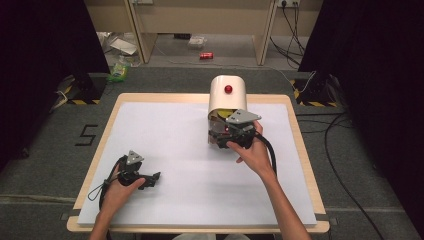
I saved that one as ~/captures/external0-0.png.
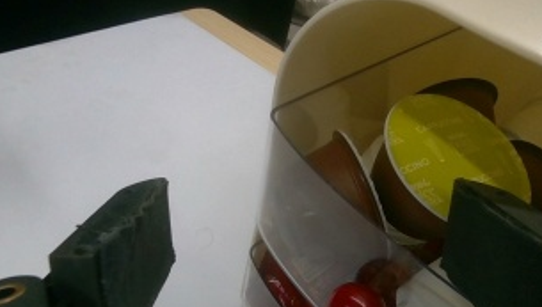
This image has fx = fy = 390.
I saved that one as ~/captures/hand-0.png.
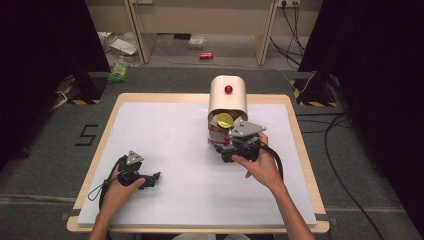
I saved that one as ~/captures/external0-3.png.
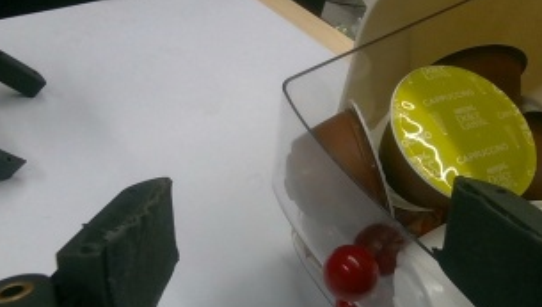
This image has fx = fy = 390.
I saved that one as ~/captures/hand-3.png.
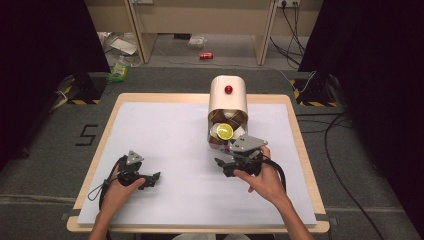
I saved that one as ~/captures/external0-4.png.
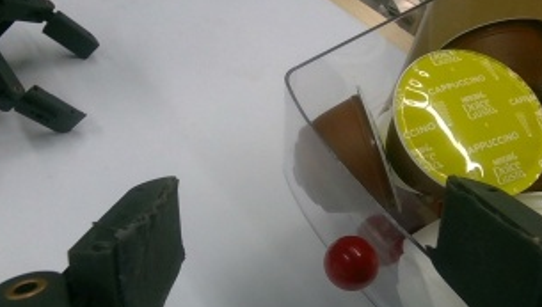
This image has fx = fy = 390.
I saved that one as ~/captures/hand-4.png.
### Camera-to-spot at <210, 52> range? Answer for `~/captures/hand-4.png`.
~38.4 centimetres

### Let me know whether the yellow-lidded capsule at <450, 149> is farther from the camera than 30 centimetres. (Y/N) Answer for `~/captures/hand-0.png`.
N

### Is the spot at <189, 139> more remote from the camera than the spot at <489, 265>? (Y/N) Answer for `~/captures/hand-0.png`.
Y

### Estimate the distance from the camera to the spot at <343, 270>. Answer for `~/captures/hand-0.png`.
~13.7 centimetres

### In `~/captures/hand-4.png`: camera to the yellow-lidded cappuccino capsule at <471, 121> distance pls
~11.4 centimetres

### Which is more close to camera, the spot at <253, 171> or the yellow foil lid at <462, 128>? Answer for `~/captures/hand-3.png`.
the yellow foil lid at <462, 128>

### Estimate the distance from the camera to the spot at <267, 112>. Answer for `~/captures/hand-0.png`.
~39.9 centimetres

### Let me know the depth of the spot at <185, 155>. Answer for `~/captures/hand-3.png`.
~31.6 centimetres

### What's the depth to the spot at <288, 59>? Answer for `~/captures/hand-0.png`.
~11.6 centimetres

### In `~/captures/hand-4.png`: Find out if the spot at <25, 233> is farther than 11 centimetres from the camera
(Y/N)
Y

